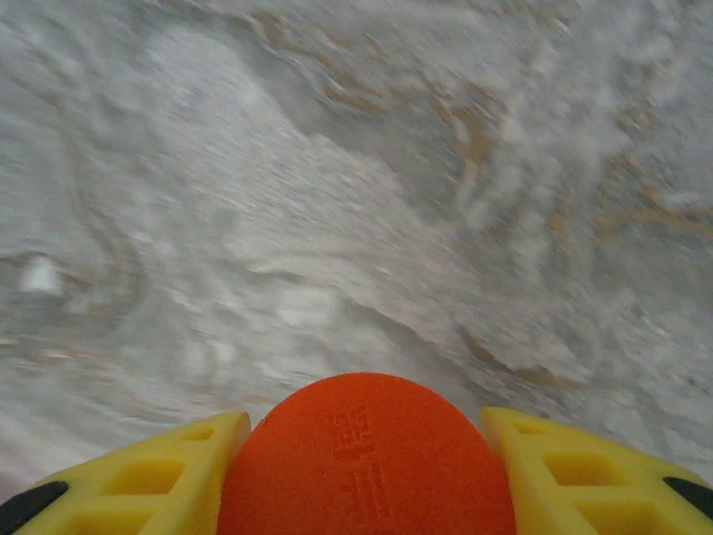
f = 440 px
[request] quick q: the round orange cap at column 362, row 479 under 0.05 m from the cam? True or false?
[reply] False.
[request] distance camera the spot at pixel column 497, row 483
[reply] Around 0.073 m.
[request] Checking: how far is the spot at pixel column 72, row 425 from my camera right now?
[reply] Around 0.180 m.
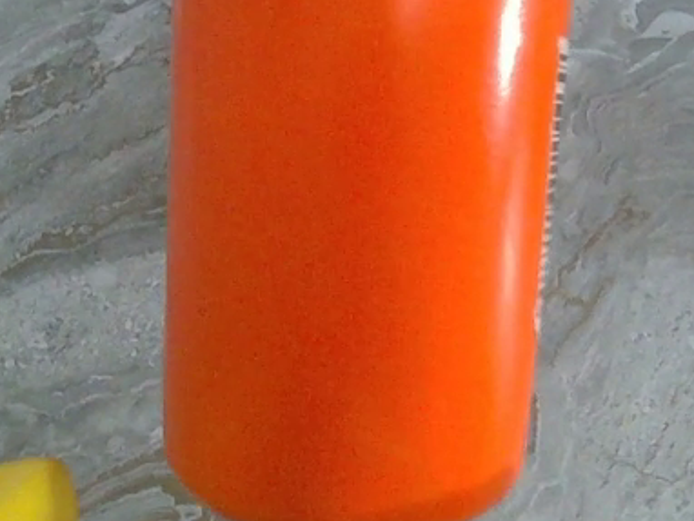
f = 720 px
[request] quick q: the spot at pixel column 360, row 66 under 0.1 m from the cam? True or false?
[reply] True.
[request] distance camera the spot at pixel column 320, row 423
[reply] Around 0.083 m.
[request] Checking: how far is the spot at pixel column 502, row 40 from my camera right now?
[reply] Around 0.076 m.
